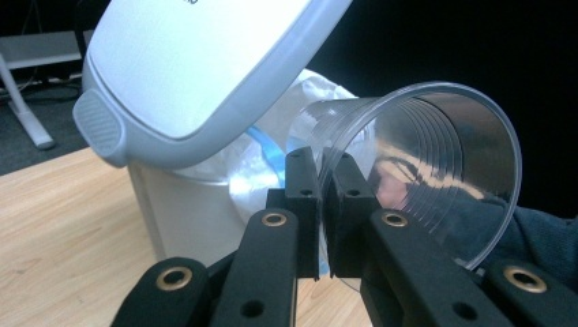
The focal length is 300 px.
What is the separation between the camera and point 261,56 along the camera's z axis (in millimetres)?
133

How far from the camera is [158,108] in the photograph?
15.7 centimetres

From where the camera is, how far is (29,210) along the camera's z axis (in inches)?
16.49

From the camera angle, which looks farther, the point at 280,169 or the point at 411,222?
the point at 280,169

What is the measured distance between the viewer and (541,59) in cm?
85.8

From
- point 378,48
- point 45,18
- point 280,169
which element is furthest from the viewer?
point 45,18

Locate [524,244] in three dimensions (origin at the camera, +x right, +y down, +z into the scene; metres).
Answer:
(0.328, 0.113, 0.409)

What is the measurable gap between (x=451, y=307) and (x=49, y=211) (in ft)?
1.737

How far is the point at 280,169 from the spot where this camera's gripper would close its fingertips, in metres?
0.074

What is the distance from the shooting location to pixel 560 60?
830 mm

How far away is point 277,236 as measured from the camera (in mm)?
67

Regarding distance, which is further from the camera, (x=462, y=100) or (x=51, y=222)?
(x=51, y=222)

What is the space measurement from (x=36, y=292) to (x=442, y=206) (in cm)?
43.1

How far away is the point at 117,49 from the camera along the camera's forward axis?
7.57 inches

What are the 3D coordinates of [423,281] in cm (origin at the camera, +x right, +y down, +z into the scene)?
(2.4, 2.1, 5.3)

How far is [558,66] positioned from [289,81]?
1.068 meters

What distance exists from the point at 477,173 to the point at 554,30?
99.4 cm

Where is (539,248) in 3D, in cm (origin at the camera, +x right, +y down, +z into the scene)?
(34.0, 11.6, 39.9)

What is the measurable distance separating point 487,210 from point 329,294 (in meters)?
0.279

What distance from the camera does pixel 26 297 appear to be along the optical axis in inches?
13.04

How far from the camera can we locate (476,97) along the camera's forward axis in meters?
0.115

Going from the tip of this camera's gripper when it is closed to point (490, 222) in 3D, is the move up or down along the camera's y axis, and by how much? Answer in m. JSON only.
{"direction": "down", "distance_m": 0.023}

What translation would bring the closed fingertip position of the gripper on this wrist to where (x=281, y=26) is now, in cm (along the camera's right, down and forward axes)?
(-1.3, -6.9, 1.9)

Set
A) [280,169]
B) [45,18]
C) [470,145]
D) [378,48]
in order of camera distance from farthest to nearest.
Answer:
1. [45,18]
2. [378,48]
3. [280,169]
4. [470,145]

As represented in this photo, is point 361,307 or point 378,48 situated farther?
point 378,48

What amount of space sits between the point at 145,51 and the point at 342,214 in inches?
6.37

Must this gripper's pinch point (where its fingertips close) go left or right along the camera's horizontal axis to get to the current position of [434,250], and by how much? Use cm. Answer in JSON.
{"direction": "right", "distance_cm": 2.1}
